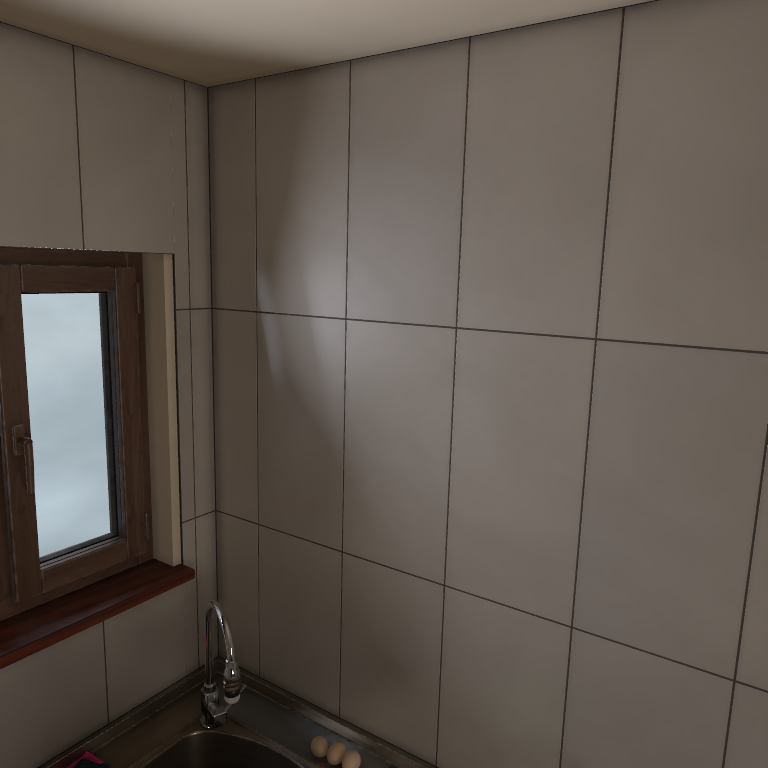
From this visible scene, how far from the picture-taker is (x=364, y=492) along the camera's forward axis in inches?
63.02

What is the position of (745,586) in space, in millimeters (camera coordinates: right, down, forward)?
(641, 359, 1145)

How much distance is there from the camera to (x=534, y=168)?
1259mm

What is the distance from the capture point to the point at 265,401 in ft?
5.75

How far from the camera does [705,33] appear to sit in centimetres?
107.1

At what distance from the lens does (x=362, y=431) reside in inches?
62.19

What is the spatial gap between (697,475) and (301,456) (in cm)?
95.1

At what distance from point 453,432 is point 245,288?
70.9 centimetres

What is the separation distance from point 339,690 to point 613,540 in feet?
2.96

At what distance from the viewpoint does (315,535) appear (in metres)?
1.71

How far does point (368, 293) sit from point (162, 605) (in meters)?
1.05

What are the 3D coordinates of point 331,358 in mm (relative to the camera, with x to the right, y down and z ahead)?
(-130, -63, 1605)

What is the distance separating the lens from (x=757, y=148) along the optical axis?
105.1cm

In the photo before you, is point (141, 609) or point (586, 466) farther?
point (141, 609)

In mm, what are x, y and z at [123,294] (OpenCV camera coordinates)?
(-672, -231, 1667)

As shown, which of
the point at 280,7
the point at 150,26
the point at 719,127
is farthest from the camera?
the point at 150,26

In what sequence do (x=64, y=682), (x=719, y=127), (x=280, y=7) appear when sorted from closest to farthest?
1. (x=719, y=127)
2. (x=280, y=7)
3. (x=64, y=682)

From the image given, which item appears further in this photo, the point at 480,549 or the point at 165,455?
the point at 165,455

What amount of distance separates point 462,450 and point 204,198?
0.98 meters

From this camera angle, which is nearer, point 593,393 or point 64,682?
point 593,393

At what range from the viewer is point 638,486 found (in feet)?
4.02

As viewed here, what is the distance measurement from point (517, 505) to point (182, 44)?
4.018ft

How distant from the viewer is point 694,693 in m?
1.22
